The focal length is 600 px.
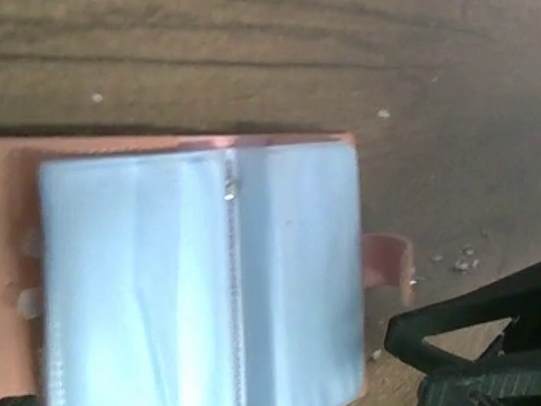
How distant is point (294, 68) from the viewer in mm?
210

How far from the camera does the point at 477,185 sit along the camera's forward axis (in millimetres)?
367

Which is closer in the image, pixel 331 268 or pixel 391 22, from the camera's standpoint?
pixel 331 268

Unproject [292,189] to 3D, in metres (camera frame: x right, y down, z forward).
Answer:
(0.007, -0.004, 0.191)

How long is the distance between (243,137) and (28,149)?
0.241 ft

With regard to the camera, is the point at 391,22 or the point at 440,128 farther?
the point at 440,128

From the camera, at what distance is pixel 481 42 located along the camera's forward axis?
36.7 cm

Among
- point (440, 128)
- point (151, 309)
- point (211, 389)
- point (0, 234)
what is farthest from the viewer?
point (440, 128)

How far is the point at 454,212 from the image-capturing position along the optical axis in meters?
0.337

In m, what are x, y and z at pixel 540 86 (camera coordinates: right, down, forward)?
(0.210, -0.091, 0.481)

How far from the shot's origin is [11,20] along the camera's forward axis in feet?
0.409

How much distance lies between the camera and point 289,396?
19.0 cm

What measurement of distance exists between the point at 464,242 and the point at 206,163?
0.763 ft

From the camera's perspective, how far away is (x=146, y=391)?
14.6 cm

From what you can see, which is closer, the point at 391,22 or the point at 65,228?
the point at 65,228

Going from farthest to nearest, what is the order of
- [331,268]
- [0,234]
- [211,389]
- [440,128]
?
[440,128] → [331,268] → [211,389] → [0,234]

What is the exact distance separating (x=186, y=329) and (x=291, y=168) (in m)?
0.062

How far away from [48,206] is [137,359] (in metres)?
0.045

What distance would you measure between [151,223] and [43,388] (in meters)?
0.044

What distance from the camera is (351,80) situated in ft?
0.791

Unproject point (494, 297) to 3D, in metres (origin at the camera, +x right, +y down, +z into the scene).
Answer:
(0.087, 0.037, 0.239)

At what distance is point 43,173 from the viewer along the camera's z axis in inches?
4.70

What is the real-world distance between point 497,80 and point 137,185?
0.314m
